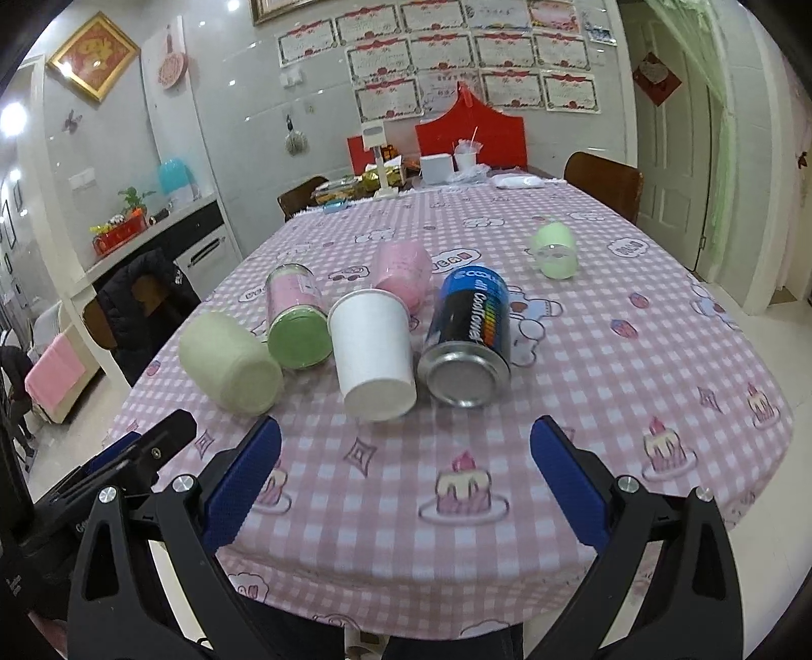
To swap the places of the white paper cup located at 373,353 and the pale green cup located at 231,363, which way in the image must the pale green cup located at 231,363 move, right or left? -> Right.
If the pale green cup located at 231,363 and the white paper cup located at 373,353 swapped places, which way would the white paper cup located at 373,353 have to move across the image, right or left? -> Left.
